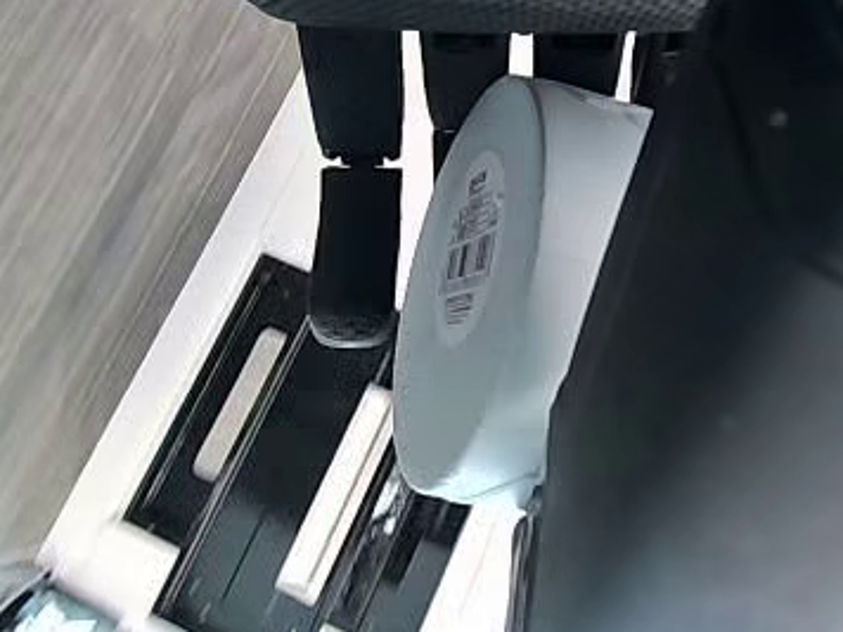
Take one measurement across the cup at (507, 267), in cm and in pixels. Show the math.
True span ≈ 6.4 cm
Edges: (438, 497), (562, 84)
Span in the image = √((562 − 438)² + (497 − 84)²) = 431 px
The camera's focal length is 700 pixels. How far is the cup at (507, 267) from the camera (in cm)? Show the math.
Depth = focal length × true span ÷ span in the image = 700 × 6.4 ÷ 431 = 10.4 cm
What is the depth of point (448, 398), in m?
0.107
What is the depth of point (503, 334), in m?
0.094
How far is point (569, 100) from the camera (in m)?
0.106
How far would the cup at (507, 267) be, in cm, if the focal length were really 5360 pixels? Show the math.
Depth = focal length × true span ÷ span in the image = 5360 × 6.4 ÷ 431 = 79.6 cm
